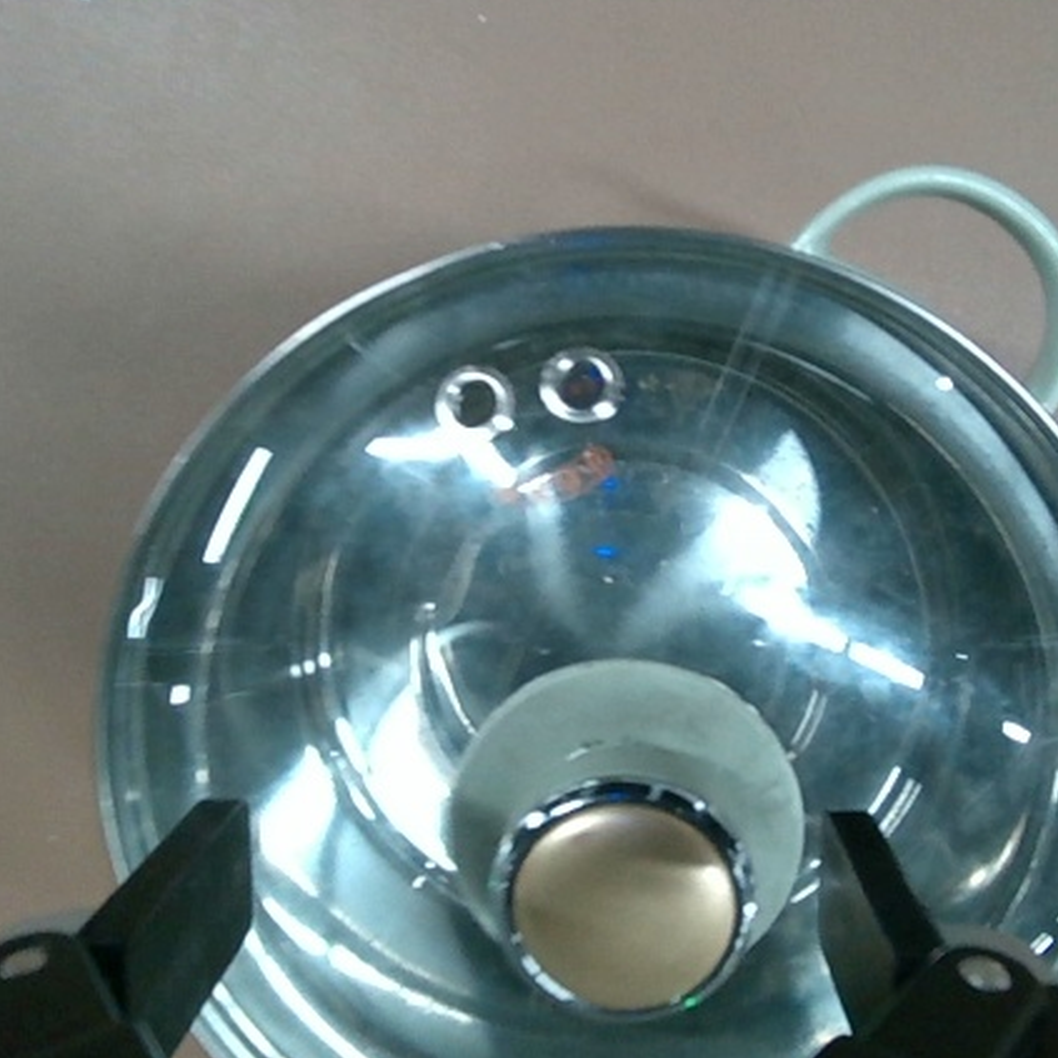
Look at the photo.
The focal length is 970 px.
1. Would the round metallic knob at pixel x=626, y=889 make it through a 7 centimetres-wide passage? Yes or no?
yes
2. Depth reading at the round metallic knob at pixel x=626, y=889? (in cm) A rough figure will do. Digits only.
16
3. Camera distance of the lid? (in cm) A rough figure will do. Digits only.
22
